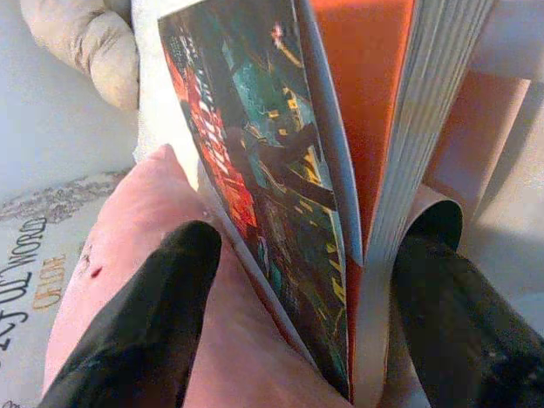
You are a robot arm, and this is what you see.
### What's the depth to the spot at (100, 313)? No need to be exact.
66 millimeters

### What's the depth to the spot at (49, 306)? No need to be exact.
542 millimeters

### What's the depth to the spot at (371, 343)? No need to be exact.
97 millimeters

### What's the depth to the spot at (419, 38)? No need to be exact.
60 millimeters

